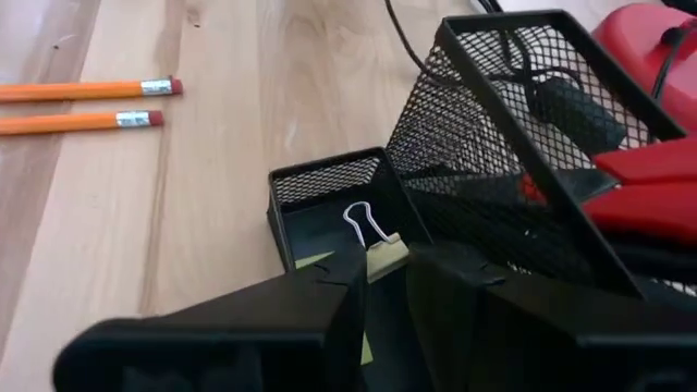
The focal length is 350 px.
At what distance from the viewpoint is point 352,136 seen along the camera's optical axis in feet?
0.672

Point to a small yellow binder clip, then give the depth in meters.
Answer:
[388, 258], 0.106 meters

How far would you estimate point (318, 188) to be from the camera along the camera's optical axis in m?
0.162

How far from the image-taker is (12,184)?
0.501 feet

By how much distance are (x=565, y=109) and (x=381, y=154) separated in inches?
5.54

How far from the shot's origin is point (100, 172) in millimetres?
164

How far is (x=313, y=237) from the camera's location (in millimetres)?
167

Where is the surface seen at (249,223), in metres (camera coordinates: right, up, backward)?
(-0.048, -0.012, -0.166)

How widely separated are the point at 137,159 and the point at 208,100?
50mm

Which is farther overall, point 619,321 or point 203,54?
point 203,54

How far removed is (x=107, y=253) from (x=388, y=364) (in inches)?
5.00

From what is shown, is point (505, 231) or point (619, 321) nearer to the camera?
point (619, 321)

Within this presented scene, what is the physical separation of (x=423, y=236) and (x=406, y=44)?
166mm

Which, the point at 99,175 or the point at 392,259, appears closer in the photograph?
the point at 392,259

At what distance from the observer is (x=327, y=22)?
0.251 metres

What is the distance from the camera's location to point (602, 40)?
0.291 meters

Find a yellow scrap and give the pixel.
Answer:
(305, 261)

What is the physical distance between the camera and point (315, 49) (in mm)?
234

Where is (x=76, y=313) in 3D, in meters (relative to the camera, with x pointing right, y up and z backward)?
(-0.106, -0.045, -0.135)
